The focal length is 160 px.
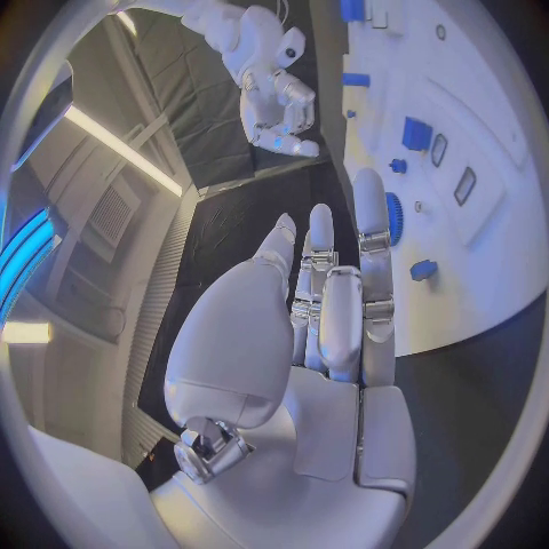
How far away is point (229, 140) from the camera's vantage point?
1.04 m

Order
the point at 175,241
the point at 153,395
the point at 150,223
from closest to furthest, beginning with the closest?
the point at 153,395, the point at 175,241, the point at 150,223

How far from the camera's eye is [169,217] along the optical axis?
148.6 cm

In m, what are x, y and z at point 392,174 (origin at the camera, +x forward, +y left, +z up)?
(0.163, -0.162, 0.116)

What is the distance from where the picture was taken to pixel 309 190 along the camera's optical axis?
1002 millimetres

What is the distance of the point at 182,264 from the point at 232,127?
956 mm

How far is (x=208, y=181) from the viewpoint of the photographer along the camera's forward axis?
49.29 inches

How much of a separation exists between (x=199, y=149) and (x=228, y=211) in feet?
1.76

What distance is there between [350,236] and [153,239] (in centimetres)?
193.6

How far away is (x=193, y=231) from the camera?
1190 mm

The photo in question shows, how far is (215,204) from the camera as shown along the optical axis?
48.98 inches

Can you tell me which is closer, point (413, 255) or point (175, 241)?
point (413, 255)

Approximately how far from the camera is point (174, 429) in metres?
0.59

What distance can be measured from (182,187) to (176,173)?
653 millimetres

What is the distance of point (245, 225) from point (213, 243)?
25.8 centimetres

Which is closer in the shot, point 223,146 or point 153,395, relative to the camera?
point 153,395

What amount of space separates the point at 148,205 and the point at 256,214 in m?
1.94

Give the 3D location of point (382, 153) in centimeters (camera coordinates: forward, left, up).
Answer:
(17.6, -16.2, 15.2)

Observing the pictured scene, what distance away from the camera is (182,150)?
3.374 feet

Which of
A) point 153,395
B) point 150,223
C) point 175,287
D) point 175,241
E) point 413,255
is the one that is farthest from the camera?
point 150,223

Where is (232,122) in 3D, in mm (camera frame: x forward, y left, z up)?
(954, 342, 968)

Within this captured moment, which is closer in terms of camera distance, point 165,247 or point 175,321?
point 175,321

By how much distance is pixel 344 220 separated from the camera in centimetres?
82.8
